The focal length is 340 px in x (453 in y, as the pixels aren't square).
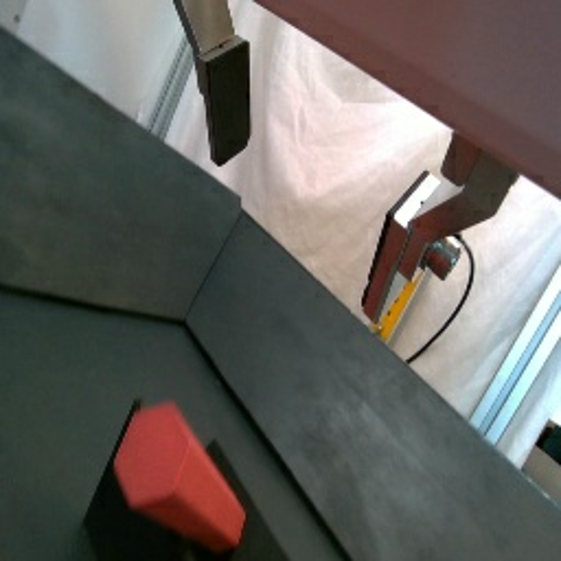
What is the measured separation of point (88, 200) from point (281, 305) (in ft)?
0.925

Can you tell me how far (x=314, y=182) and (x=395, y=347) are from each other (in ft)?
0.919

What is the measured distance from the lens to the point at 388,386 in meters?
0.453

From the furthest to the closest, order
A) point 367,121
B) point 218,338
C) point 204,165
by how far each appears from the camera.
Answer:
point 204,165 → point 367,121 → point 218,338

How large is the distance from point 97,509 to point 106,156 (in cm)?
33.3

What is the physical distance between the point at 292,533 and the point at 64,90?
44.9cm

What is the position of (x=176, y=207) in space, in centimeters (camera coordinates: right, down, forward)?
(-14.9, -8.7, 52.6)

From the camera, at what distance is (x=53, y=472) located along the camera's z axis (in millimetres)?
234

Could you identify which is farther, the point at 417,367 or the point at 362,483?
the point at 417,367

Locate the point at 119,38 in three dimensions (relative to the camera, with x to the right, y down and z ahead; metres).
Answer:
(-0.419, -0.498, 0.922)

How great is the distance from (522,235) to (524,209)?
0.033 m

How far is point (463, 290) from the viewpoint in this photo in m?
0.538

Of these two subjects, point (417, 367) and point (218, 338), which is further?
point (417, 367)

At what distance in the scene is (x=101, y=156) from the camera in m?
0.432

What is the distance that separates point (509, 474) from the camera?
15.42 inches

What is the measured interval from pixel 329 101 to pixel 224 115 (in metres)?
0.614

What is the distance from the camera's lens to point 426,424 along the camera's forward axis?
0.424 meters

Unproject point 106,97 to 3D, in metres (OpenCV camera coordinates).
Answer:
(-0.460, -0.383, 0.935)

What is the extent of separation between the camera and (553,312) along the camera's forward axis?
0.456 metres

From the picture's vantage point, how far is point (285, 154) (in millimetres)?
724

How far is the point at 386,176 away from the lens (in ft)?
2.022

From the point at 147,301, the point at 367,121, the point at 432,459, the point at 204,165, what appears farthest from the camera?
the point at 204,165
